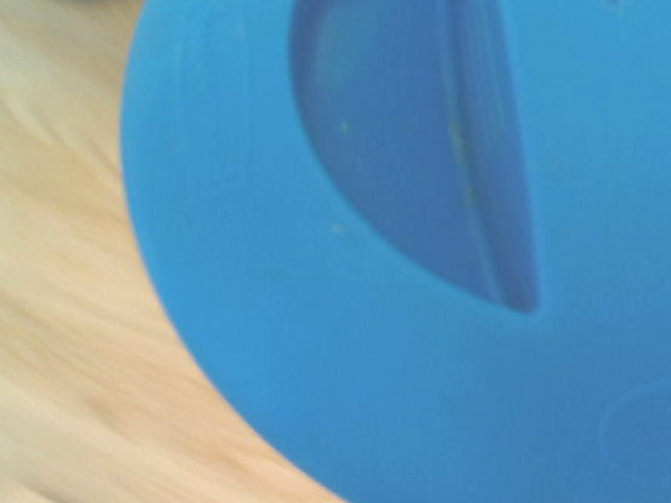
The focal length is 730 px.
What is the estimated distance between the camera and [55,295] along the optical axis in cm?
43.8

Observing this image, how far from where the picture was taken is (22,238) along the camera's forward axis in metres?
0.435

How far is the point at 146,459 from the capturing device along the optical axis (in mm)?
450

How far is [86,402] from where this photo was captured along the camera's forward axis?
44.6 cm

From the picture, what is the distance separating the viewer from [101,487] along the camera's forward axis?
0.444m

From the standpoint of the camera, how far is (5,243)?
1.422ft

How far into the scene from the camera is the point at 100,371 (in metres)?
0.447

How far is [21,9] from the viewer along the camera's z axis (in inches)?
17.99

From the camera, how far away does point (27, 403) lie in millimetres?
443
